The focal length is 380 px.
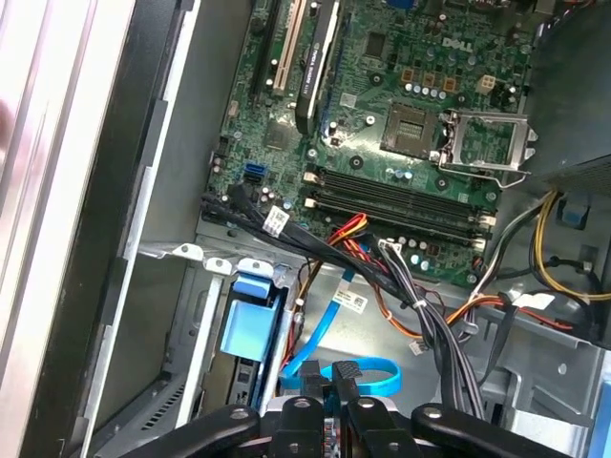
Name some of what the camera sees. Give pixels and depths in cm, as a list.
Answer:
- carrier (251, 324): 18.5 cm

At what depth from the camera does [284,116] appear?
32.9cm

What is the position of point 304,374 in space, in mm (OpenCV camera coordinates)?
(0, 58, 154)

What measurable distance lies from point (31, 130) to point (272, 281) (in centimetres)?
31.7

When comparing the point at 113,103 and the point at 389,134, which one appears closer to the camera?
the point at 113,103

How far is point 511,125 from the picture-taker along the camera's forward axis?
0.322m

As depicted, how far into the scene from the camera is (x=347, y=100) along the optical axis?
32.9 cm

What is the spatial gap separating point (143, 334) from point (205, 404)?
10.4 cm

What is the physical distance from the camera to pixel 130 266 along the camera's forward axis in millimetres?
177

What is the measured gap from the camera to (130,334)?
0.247 m

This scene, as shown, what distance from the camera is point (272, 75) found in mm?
325

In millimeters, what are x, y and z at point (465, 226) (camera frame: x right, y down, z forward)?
(134, -5, 312)

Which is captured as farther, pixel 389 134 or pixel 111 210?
pixel 389 134

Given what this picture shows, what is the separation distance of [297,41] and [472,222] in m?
0.213

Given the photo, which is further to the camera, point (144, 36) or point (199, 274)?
point (199, 274)

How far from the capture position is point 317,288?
0.338m

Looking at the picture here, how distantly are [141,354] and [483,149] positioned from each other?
318 mm

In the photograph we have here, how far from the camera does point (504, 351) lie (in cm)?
25.6
